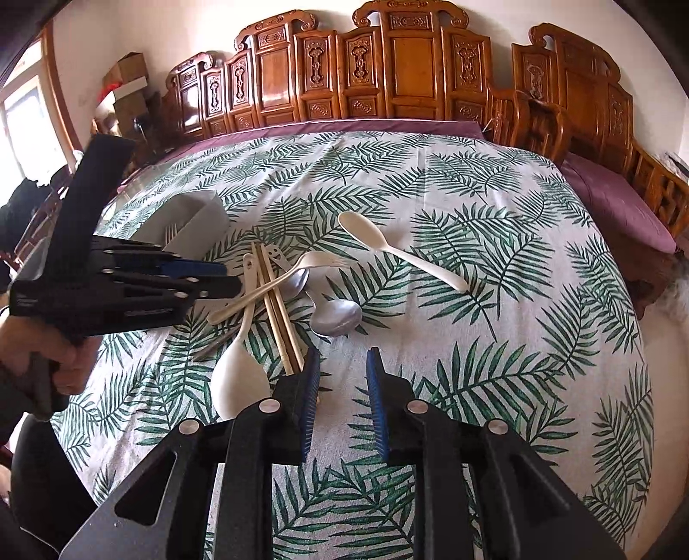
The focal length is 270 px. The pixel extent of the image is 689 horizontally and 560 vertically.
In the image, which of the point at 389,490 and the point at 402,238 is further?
the point at 402,238

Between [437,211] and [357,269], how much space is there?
0.456 ft

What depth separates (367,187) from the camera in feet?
1.177

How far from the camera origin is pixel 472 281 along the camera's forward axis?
23.1 centimetres

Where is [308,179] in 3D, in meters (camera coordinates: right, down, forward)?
(-0.055, -0.179, 0.401)

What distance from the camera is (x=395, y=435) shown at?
2.77 inches

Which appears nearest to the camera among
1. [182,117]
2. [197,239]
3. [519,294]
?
[519,294]

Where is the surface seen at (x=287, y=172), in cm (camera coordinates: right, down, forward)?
(-10.1, -21.4, 43.9)

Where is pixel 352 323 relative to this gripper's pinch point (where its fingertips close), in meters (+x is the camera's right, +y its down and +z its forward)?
(0.006, -0.011, 0.080)

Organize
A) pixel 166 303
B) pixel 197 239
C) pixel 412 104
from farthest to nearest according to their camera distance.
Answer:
pixel 412 104
pixel 197 239
pixel 166 303

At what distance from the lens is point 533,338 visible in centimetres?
18.3

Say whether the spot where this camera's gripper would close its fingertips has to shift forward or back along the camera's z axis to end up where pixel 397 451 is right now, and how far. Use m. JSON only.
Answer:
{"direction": "back", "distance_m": 0.064}

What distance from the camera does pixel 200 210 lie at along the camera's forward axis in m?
0.286

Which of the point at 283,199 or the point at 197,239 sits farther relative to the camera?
the point at 283,199

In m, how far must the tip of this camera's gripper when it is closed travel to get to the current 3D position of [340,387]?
0.066

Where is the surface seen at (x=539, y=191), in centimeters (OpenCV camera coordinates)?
(32.6, -16.4, 32.7)

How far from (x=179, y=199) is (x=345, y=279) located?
0.309 m

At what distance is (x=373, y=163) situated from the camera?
416 millimetres

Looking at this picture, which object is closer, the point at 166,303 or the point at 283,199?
the point at 166,303

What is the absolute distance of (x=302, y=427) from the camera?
0.241 feet

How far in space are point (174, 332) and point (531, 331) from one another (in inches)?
13.59

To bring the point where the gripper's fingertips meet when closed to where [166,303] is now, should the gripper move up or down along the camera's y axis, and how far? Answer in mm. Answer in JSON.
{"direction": "up", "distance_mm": 30}

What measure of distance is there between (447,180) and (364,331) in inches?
11.19

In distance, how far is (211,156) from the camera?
0.622m

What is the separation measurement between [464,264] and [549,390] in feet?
0.483

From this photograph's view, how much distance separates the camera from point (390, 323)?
0.215 meters

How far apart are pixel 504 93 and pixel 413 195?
614mm
